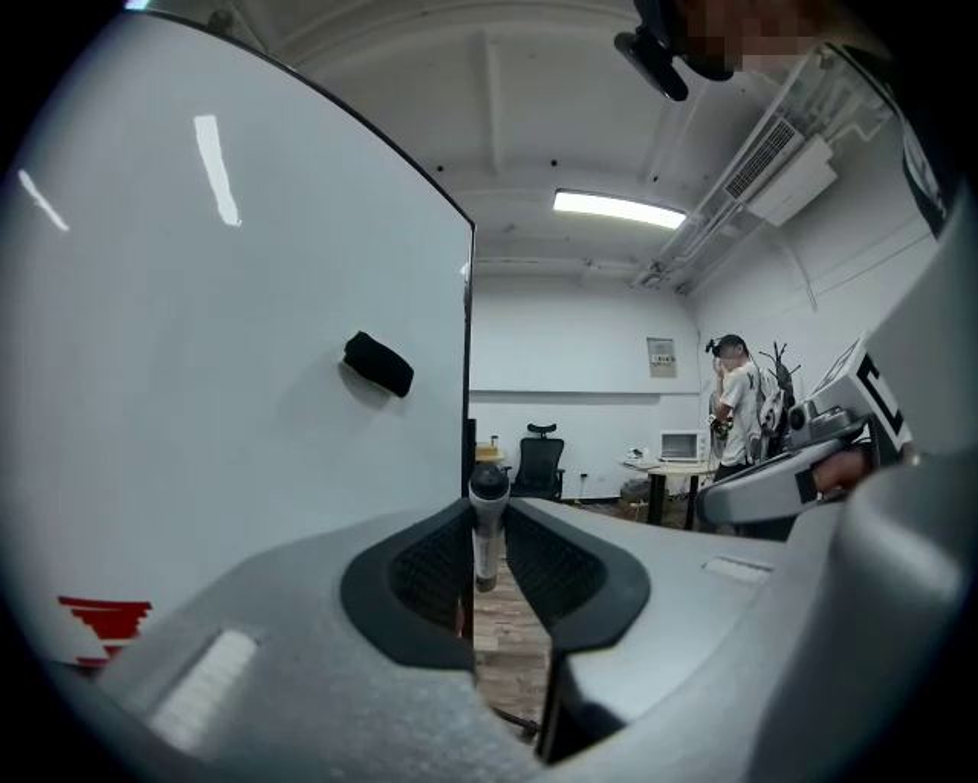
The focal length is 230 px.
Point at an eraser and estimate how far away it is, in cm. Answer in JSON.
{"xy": [378, 364], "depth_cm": 31.5}
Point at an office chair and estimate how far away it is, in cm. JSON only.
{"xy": [538, 459], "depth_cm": 257.8}
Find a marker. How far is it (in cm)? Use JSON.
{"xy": [486, 528], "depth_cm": 10.2}
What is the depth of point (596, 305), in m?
2.958
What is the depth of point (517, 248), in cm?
275.9
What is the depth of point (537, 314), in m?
3.017
